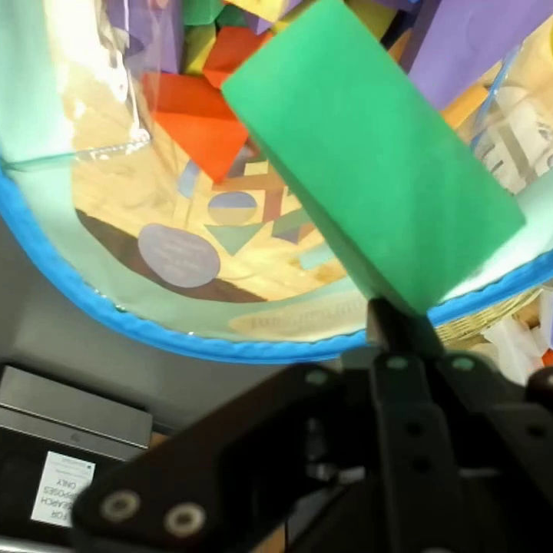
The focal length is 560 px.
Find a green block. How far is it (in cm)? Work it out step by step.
Pixel: (415, 213)
Edge pixels: (265, 45), (465, 277)
Apparent size = sqrt((465 - 265)^2 + (277 - 45)^2) = 306 px
Real size ≈ 7.8 cm
Depth = focal length * real size / apparent size = 560 * 7.8 / 306 = 14.3 cm
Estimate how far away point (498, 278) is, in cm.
28.0
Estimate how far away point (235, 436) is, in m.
0.10
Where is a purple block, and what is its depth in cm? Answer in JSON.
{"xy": [466, 29], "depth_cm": 32.6}
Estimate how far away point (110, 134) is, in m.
0.29
